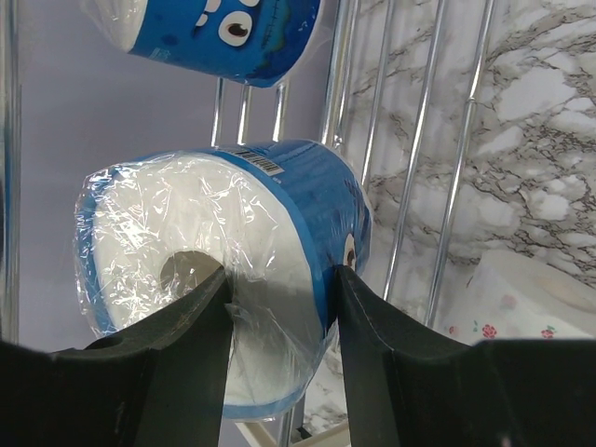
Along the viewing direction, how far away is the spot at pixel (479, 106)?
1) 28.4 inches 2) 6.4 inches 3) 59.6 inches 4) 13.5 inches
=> 4) 13.5 inches
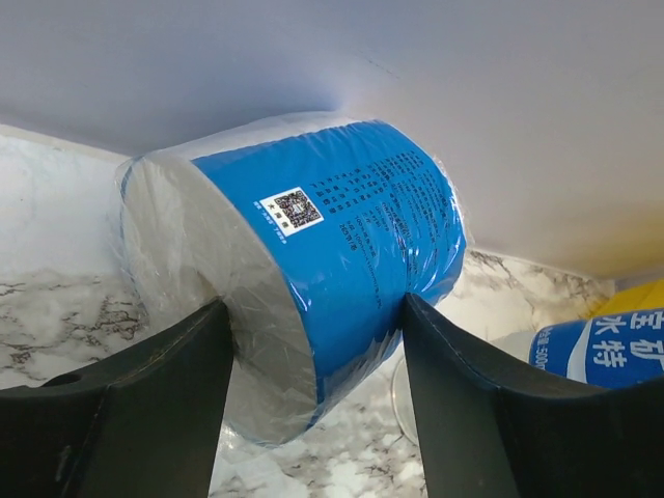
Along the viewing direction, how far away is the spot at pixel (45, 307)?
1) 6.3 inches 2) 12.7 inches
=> 1) 6.3 inches
